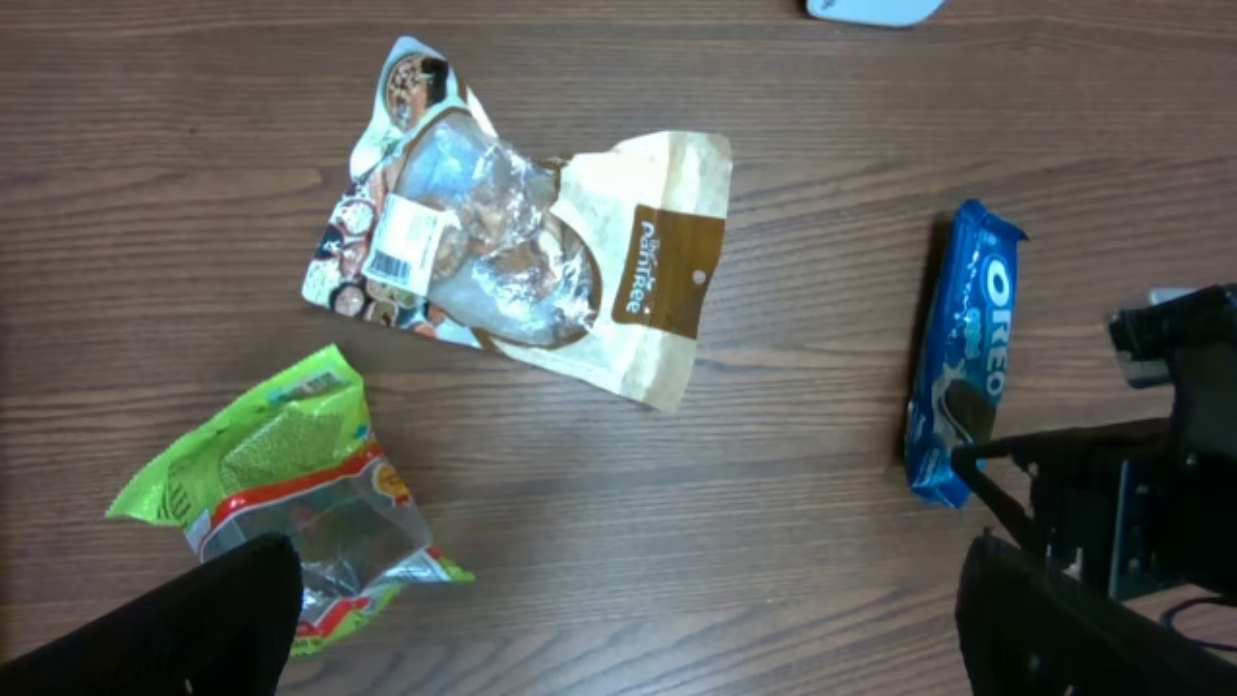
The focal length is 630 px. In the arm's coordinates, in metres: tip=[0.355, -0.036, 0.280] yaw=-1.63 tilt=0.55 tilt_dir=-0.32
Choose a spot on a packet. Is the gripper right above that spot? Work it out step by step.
Packet: at (534, 260)
Spot straight below the gripper: (544, 438)
Error right in the image ≈ -0.009 m
Error up in the image ≈ 0.102 m
Image right, in the arm's axes = (cos(yaw), sin(yaw)) = (cos(-1.63), sin(-1.63)) = (-0.059, -0.998)
Image up, in the arm's axes = (-sin(yaw), cos(yaw)) = (0.998, -0.059)
Move = error right × image right + error up × image up = -0.009 × (-0.059, -0.998) + 0.102 × (0.998, -0.059) = (0.102, 0.003) m
Goal = tip + move = (0.355, -0.036) + (0.102, 0.003) = (0.457, -0.033) m
Length of the move = √(0.102² + 0.003²) = 0.102 m
Lined up (within 0.02 m)? 0.102 ≥ 0.02, so no
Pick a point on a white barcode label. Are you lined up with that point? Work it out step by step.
White barcode label: at (414, 223)
Spot straight below the gripper: (544, 438)
Error right in the image ≈ -0.074 m
Error up in the image ≈ 0.118 m
Image right, in the arm's axes = (cos(yaw), sin(yaw)) = (cos(-1.63), sin(-1.63)) = (-0.059, -0.998)
Image up, in the arm's axes = (-sin(yaw), cos(yaw)) = (0.998, -0.059)
Move = error right × image right + error up × image up = -0.074 × (-0.059, -0.998) + 0.118 × (0.998, -0.059) = (0.122, 0.067) m
Goal = tip + move = (0.355, -0.036) + (0.122, 0.067) = (0.477, 0.031) m
Length of the move = √(0.122² + 0.067²) = 0.139 m
Lined up (within 0.02 m)? 0.139 ≥ 0.02, so no
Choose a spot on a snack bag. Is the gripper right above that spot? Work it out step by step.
Snack bag: at (281, 470)
Spot straight below the gripper: (544, 438)
Error right in the image ≈ -0.131 m
Error up in the image ≈ -0.013 m
Image right, in the arm's axes = (cos(yaw), sin(yaw)) = (cos(-1.63), sin(-1.63)) = (-0.059, -0.998)
Image up, in the arm's axes = (-sin(yaw), cos(yaw)) = (0.998, -0.059)
Move = error right × image right + error up × image up = -0.131 × (-0.059, -0.998) + (-0.013) × (0.998, -0.059) = (-0.005, 0.132) m
Goal = tip + move = (0.355, -0.036) + (-0.005, 0.132) = (0.350, 0.096) m
Length of the move = √((-0.005)² + 0.132²) = 0.132 m
Lined up (within 0.02 m)? 0.132 ≥ 0.02, so no
